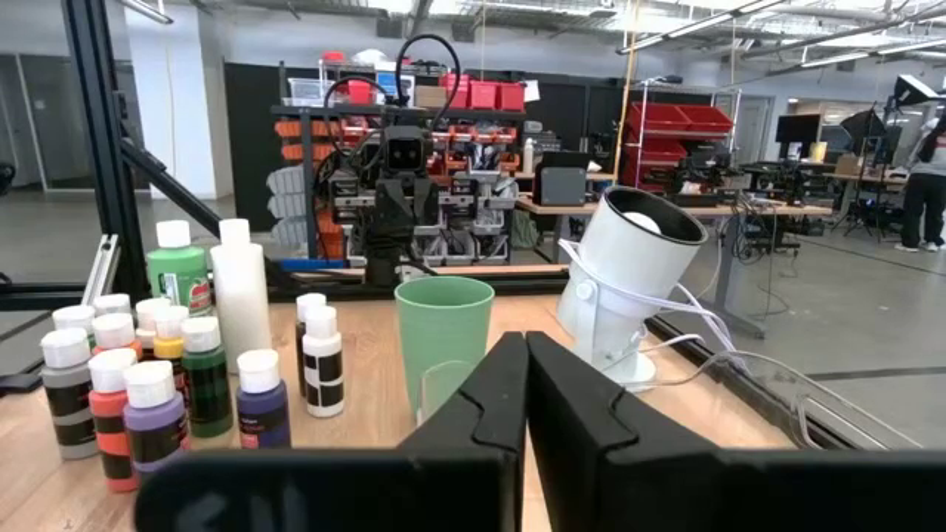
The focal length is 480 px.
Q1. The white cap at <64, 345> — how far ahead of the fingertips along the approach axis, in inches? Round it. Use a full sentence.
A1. The forward offset of the white cap at <64, 345> from the gripper's fingertips along the gripper's axis is 9 inches.

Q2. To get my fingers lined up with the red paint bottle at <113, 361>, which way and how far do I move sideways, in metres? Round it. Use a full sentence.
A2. Taken left-right from the claw, the red paint bottle at <113, 361> is located 0.26 metres to the left.

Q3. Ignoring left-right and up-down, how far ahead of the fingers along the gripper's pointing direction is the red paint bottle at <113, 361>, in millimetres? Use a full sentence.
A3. The approach-axis offset between the TCP and the red paint bottle at <113, 361> is 189 millimetres.

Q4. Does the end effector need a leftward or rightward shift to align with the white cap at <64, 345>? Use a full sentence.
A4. The white cap at <64, 345> is positioned to the gripper's left.

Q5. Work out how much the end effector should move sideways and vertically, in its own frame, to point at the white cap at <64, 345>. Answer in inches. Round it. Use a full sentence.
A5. Aligning the claw with the white cap at <64, 345> in gripper coordinates takes 13 inches to the left and 5 inches down.

